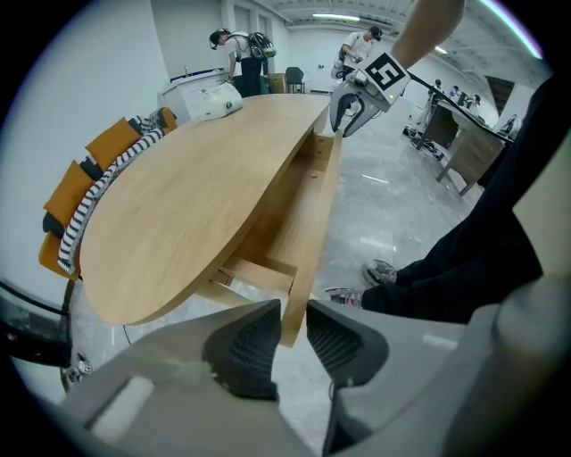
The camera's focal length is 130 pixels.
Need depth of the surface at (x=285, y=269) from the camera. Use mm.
Approx. 180 mm.
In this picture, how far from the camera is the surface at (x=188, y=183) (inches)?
Approx. 5.5 in.
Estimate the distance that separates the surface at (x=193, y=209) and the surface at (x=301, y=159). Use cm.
Approx. 29.4 cm.
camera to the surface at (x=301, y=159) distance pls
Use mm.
Approx. 325 mm.
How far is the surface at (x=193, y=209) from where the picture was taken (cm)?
Approx. 11.8 cm.
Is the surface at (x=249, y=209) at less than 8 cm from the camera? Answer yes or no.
No.
